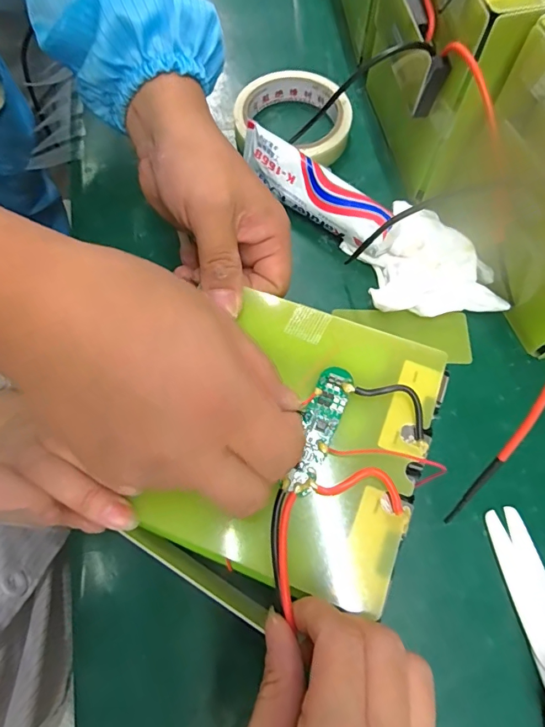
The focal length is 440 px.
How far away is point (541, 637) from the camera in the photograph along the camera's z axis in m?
0.245

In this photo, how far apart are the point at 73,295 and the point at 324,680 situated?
154mm

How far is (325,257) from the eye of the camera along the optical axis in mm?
349

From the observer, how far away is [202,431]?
0.154m

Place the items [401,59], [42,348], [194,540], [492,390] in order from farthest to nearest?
1. [401,59]
2. [492,390]
3. [194,540]
4. [42,348]

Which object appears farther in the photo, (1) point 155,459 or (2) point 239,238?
(2) point 239,238

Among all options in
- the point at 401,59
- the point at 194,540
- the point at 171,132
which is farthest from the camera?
the point at 401,59

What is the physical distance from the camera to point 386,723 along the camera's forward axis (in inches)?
5.65

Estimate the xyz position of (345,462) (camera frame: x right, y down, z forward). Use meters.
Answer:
(0.035, 0.048, 0.214)

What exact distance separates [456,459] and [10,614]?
0.991 ft

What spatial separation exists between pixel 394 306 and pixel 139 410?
0.704 feet

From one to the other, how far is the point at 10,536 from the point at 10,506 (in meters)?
0.169

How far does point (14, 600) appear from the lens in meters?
0.294

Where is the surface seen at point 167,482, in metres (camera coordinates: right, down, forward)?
(-0.039, 0.044, 0.164)

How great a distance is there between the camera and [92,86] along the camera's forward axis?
255 millimetres

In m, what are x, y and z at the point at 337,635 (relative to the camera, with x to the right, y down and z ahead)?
(0.023, 0.096, 0.157)

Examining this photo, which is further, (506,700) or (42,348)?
(506,700)

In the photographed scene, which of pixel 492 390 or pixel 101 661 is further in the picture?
pixel 492 390

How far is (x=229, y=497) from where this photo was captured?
0.170 m

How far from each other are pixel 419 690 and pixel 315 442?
10.2 centimetres

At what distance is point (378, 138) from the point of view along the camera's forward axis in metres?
0.395

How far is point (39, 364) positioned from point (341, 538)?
14.6cm

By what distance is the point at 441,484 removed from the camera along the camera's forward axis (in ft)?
0.927
